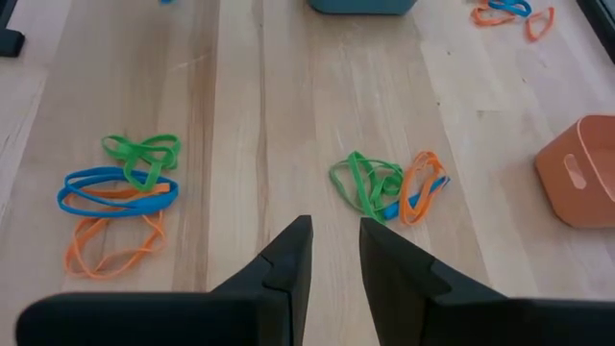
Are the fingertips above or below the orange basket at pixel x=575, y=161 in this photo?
Below.
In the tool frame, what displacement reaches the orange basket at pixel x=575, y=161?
0.230 metres right, 0.032 metres down and 0.169 metres forward.
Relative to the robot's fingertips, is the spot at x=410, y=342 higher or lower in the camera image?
Lower.
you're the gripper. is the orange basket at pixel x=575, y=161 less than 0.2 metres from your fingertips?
No.
